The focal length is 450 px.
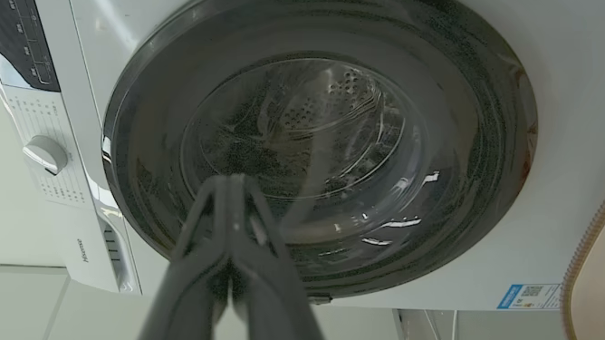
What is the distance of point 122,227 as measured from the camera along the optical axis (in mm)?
612

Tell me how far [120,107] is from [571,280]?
58.0 cm

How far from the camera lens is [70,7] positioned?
0.413m

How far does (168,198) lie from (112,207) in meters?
0.090

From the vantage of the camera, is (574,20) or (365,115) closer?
(574,20)

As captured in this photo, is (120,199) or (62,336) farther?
(62,336)

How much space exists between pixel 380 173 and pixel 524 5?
26.8 centimetres

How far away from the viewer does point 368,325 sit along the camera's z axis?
1588 mm

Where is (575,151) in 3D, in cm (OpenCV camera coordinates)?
(31.7, -2.2, 58.3)

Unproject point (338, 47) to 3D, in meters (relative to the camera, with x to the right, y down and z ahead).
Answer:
(0.033, -0.120, 0.448)

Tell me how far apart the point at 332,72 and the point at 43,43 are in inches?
12.80

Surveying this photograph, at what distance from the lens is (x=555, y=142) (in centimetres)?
57.1

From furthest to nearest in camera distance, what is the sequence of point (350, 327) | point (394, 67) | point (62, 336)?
point (350, 327) > point (62, 336) > point (394, 67)

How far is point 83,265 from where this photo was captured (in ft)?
2.190

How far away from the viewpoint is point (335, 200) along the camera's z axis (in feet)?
2.221

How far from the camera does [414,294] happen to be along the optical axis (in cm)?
75.5

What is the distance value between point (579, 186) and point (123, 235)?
60.7 centimetres

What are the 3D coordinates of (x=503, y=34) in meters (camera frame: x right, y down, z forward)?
(0.195, -0.134, 0.478)

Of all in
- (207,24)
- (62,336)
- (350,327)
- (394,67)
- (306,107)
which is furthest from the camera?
(350,327)

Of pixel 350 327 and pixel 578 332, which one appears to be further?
pixel 350 327

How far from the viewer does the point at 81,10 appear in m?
0.416

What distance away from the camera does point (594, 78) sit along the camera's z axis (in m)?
0.520

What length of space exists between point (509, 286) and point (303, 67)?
0.491 metres
